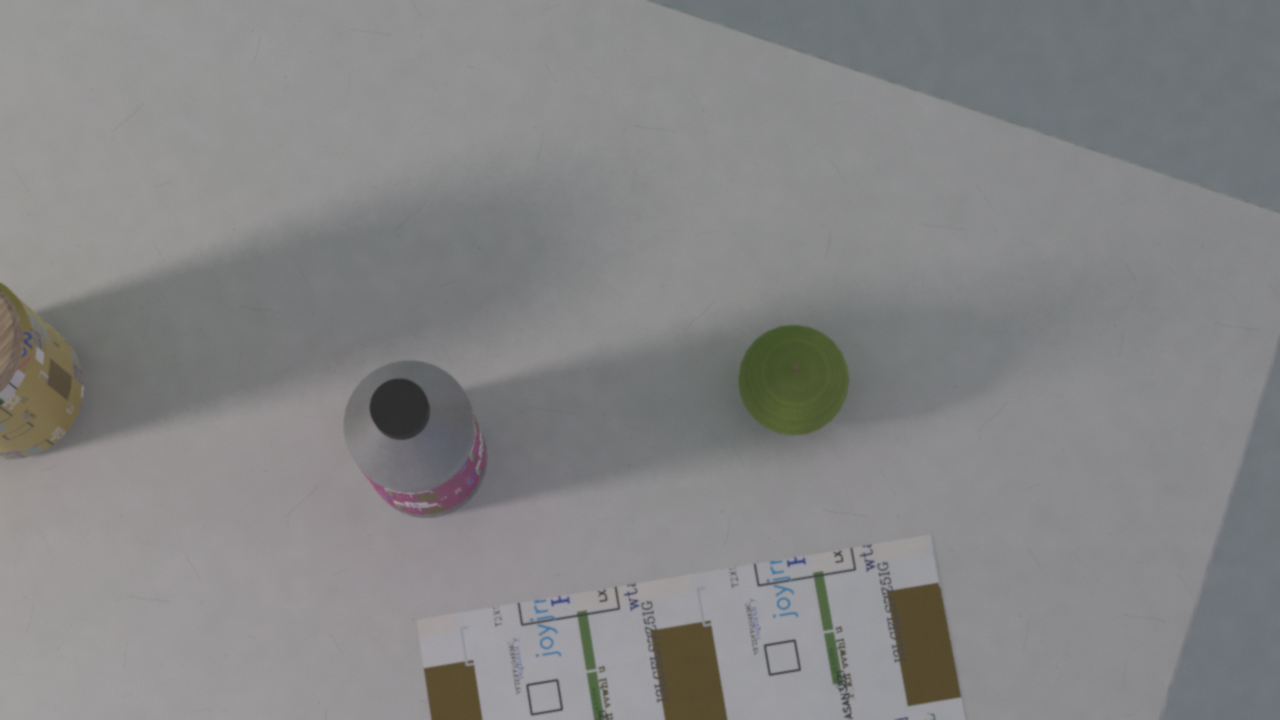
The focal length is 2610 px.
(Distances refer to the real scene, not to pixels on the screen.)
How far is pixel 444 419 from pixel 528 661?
0.604ft

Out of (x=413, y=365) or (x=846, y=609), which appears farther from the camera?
(x=846, y=609)

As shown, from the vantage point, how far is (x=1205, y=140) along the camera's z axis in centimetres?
217.5

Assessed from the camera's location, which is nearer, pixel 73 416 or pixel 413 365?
pixel 413 365

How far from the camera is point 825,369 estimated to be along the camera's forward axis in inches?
57.17

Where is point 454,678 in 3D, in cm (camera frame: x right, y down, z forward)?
(-10.5, 18.0, 147.4)

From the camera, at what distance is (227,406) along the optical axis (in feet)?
4.939

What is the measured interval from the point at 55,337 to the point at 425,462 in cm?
24.0

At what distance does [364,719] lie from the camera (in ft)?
4.824

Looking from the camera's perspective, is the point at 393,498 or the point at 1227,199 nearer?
the point at 393,498

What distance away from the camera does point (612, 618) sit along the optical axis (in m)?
1.480

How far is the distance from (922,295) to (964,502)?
0.405 ft

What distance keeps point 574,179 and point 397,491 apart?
242 millimetres

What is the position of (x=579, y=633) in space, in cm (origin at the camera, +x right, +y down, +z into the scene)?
(-3.4, 15.5, 147.8)

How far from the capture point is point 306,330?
1.514 m

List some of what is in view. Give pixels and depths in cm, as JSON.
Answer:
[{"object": "bottle", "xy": [416, 438], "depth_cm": 135.1}]

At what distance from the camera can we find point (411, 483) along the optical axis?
1.374 meters

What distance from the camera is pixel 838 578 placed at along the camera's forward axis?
1483mm
